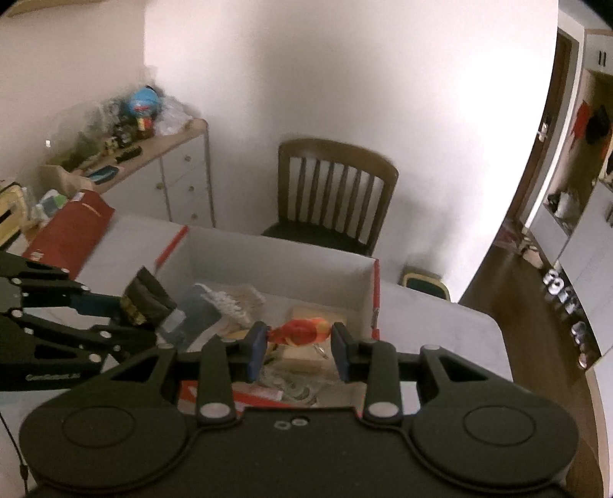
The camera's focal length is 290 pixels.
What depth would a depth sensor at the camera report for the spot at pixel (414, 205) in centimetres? 106.8 cm
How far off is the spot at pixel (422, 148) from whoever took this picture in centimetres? 91.3 cm
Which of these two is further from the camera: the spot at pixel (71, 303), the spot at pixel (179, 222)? the spot at pixel (179, 222)
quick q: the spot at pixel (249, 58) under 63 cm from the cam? no
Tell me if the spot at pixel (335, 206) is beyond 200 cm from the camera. no
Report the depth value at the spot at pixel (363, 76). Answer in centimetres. 81.1 cm
